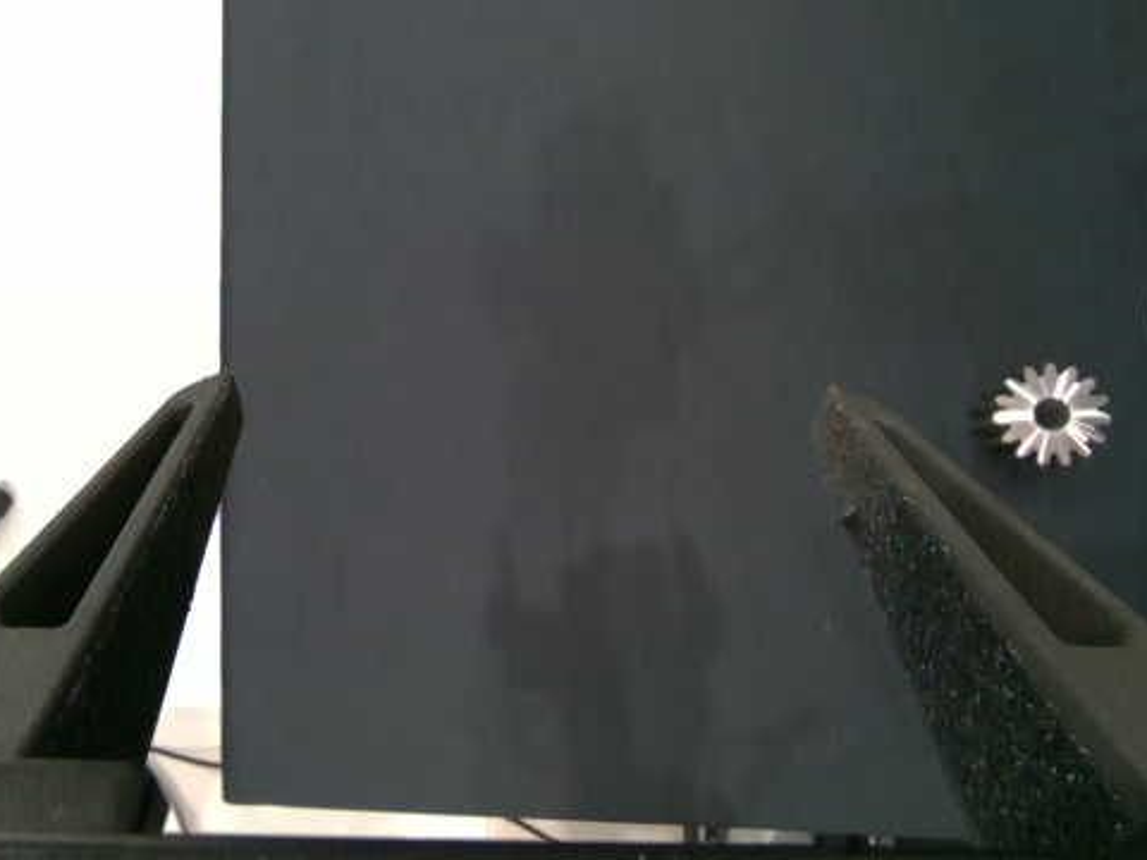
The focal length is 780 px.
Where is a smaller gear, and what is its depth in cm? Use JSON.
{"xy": [1050, 416], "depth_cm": 37.9}
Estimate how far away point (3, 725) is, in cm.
7.0
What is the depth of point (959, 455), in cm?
41.2
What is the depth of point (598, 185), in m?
0.465
